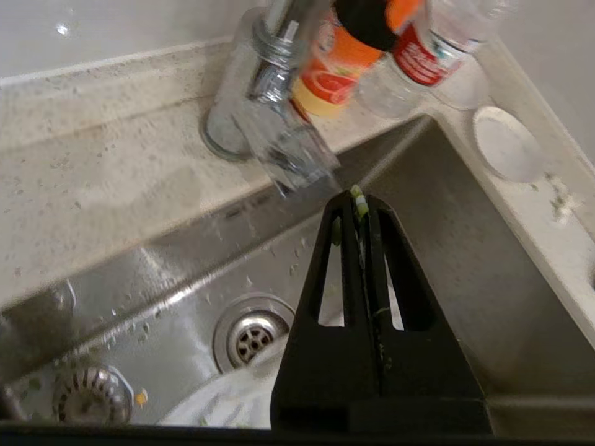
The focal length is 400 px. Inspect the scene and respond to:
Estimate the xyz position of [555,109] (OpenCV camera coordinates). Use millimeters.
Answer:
(331, -146, 497)

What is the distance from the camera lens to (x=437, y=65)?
0.36 metres

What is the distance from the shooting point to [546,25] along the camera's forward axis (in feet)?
1.52

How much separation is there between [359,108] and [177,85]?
0.20 metres

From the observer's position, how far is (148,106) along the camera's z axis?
33.2 centimetres

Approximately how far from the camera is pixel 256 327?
0.52m

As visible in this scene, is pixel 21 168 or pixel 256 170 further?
pixel 256 170

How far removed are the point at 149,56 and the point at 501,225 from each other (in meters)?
0.41

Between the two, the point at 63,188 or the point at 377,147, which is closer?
the point at 63,188

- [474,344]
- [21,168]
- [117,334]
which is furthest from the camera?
[474,344]

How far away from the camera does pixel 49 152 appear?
298mm

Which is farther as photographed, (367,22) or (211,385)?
(211,385)

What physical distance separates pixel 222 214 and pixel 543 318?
15.93 inches

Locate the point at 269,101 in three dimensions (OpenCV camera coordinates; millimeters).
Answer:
(-19, -86, 286)

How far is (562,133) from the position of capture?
49.4 cm

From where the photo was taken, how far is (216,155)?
0.35 m

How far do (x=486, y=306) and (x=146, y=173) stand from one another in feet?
1.48

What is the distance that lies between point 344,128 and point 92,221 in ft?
0.85

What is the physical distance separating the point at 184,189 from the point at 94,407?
25.9cm

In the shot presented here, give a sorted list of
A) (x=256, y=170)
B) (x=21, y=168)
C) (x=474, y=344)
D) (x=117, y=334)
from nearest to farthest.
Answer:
1. (x=21, y=168)
2. (x=256, y=170)
3. (x=117, y=334)
4. (x=474, y=344)

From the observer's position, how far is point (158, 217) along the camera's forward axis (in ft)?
1.04

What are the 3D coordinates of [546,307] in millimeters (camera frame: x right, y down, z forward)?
(301, 102, 467)

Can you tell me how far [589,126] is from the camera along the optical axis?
1.553 feet
